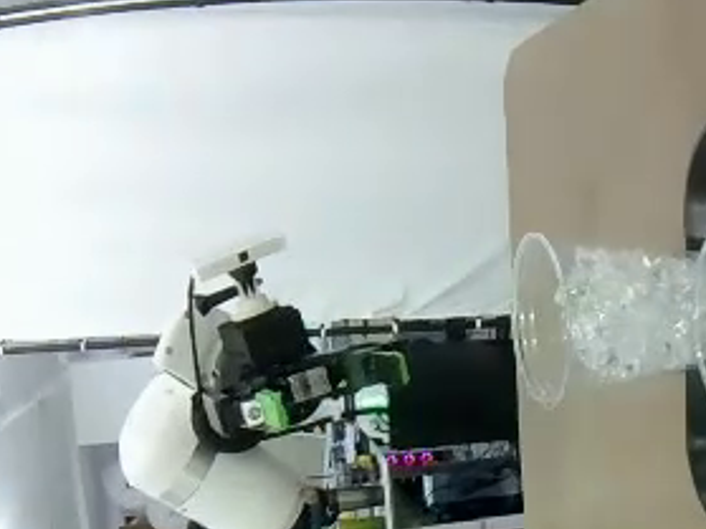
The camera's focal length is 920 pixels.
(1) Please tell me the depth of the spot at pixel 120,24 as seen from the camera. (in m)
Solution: 2.476 m
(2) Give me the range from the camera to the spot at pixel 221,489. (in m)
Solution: 0.739 m
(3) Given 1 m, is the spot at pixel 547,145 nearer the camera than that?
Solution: Yes
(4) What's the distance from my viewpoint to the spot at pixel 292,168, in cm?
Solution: 253.0 cm
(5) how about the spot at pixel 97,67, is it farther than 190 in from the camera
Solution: No
